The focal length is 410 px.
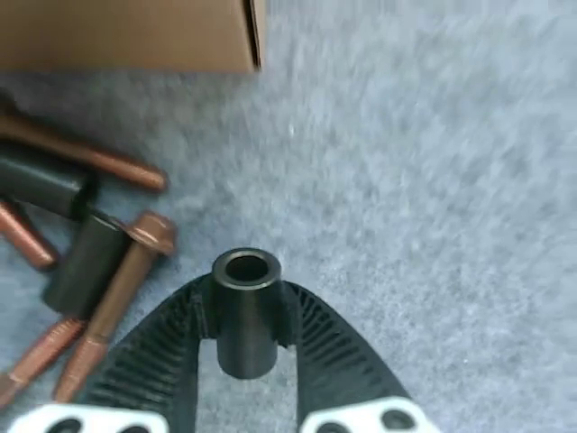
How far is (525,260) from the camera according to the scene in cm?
14.8

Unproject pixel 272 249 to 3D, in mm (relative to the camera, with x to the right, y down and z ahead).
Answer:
(-9, 12, 153)

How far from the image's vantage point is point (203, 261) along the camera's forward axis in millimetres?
153

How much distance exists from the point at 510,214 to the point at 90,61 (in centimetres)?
15.9

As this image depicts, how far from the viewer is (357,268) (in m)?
0.152

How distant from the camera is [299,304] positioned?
0.111 m

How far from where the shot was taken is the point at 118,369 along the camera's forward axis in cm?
8.7

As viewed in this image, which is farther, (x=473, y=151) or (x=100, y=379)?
(x=473, y=151)

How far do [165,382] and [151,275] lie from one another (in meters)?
0.075

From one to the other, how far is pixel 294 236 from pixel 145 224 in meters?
0.053

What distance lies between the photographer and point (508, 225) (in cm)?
14.8

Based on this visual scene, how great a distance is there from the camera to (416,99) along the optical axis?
14.8 cm

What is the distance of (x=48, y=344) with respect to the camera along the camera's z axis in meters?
0.143

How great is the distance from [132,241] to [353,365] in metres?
0.089

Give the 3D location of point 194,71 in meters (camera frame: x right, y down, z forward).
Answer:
(-0.037, -0.053, 0.150)

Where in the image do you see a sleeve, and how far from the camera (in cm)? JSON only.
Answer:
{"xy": [245, 338], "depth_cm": 11.1}
